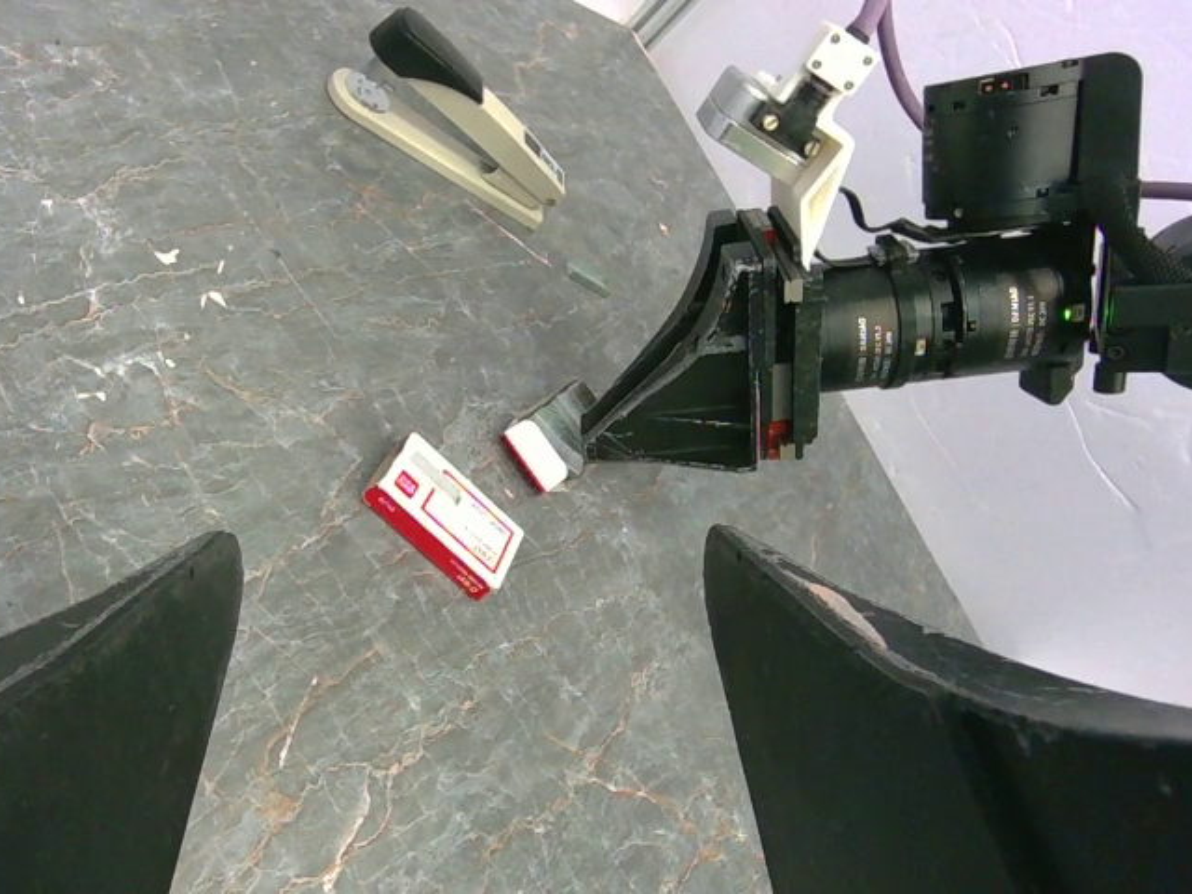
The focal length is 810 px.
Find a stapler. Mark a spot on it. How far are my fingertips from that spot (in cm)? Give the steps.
Where the fingertips would meet: pixel (469, 550), depth ≈ 14.9 cm
Stapler: pixel (419, 73), depth ≈ 43.2 cm
Ahead = object depth - fingertip depth = 43.2 - 14.9 = 28.3 cm
Right of the fingertips ≈ -3.1 cm
Down from the fingertips ≈ -22.1 cm
Straight-line distance = √(ahead² + right² + down²) = √(28.3² + (-3.1)² + (-22.1)²) = 36.0 cm
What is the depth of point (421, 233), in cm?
44.2
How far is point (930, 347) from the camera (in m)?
0.325
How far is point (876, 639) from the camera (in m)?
0.092
